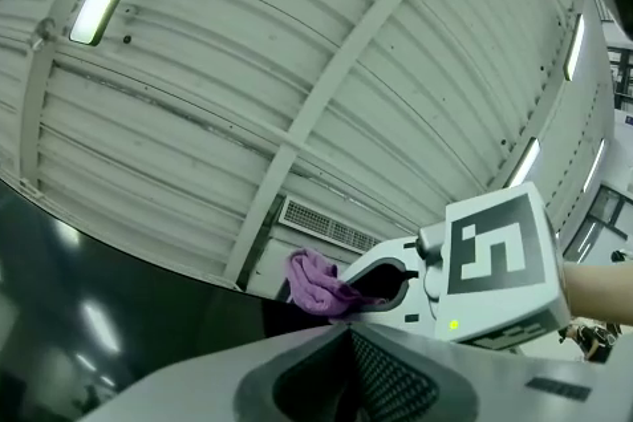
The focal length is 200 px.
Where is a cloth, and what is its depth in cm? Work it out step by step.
Location: (313, 280)
Endpoints: (309, 314), (338, 275)
Apparent size = √((338 - 309)² + (314 - 275)²) = 49 px
Physical size ≈ 3.9 cm
Depth = focal length · physical size / apparent size = 200 · 3.9 / 49 = 15.9 cm
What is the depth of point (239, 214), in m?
1.284
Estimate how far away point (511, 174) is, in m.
1.368
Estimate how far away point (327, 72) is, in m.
0.842
